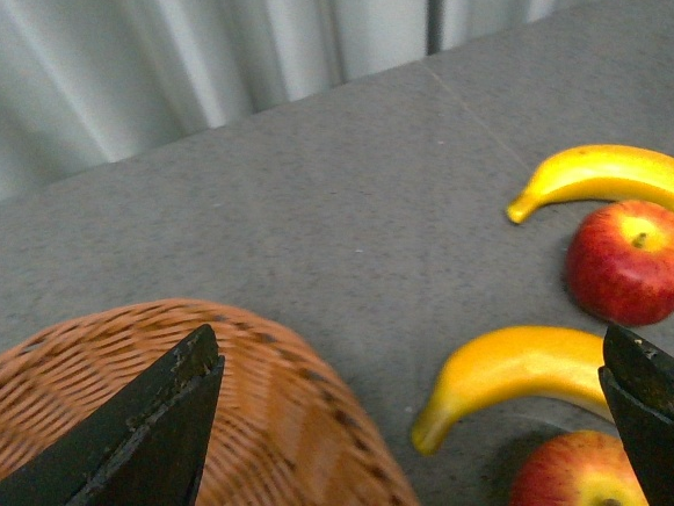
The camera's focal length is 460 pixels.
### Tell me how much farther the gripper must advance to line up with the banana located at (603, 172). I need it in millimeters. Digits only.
228

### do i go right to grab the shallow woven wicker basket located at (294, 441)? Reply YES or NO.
NO.

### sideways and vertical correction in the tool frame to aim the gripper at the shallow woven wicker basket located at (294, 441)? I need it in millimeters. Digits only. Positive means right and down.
(-41, 135)

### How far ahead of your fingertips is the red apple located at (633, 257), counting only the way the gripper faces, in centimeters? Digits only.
12.9

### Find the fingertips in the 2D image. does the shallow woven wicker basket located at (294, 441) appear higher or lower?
Lower.

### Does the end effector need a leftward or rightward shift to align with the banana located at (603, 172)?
right

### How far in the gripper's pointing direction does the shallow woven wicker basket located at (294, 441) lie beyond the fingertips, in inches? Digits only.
2.8

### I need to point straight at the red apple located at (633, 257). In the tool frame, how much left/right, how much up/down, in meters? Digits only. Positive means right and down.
(0.138, 0.064)

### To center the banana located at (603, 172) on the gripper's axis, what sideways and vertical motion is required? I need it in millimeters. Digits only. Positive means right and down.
(165, 56)

